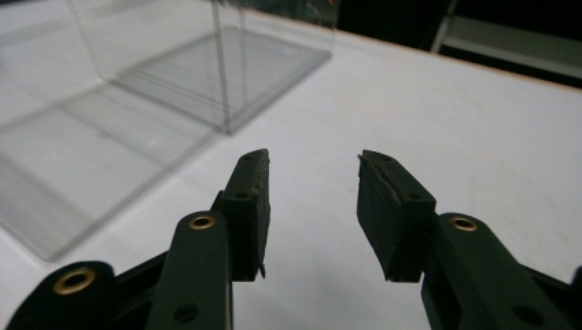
Next, the distance between the spot at pixel 228,169 and the spot at 170,83. (in millimeters) A rough figure will do. Return JSON.

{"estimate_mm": 130}

I'd like to know which is nearer the camera: the spot at pixel 80,135 or the spot at 170,83. Return JSON.

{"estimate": "spot at pixel 80,135"}

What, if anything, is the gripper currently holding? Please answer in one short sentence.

The gripper is not holding anything.

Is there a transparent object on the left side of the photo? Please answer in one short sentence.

Yes, there is a transparent object on the left side.

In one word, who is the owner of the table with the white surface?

Unknown

I want to know how far the spot at pixel 423,91 is from the camera. (in millimeters) A rough figure will do. Return JSON.

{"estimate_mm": 307}

